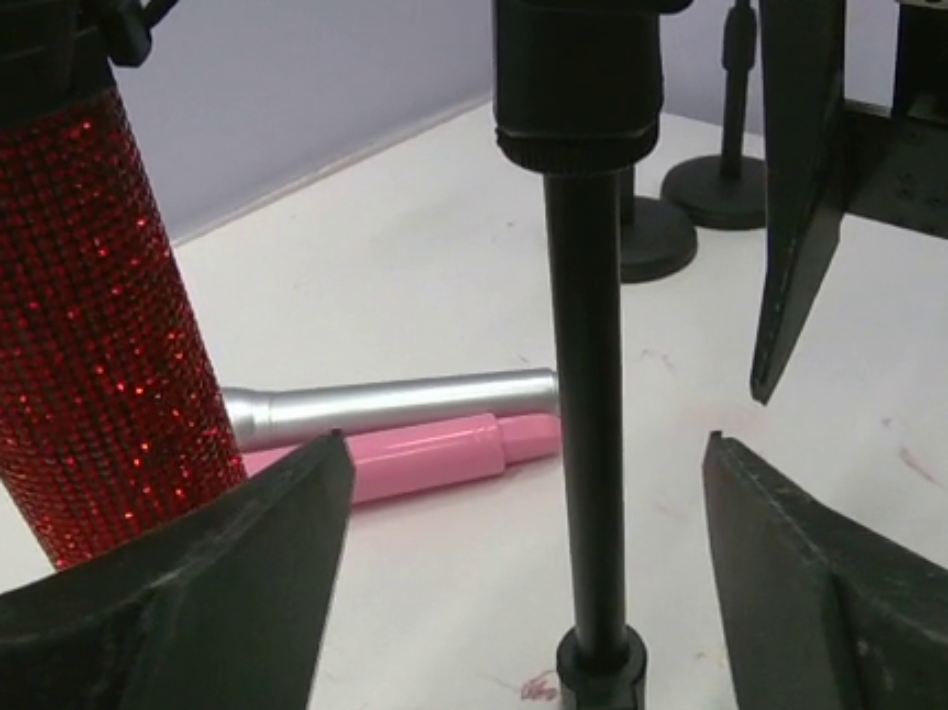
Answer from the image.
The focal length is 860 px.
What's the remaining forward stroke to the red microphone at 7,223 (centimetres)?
0.7 centimetres
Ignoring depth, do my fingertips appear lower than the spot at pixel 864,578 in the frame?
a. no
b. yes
a.
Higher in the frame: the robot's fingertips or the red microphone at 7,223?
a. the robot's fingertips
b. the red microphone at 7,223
b.
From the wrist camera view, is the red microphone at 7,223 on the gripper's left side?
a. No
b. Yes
b.
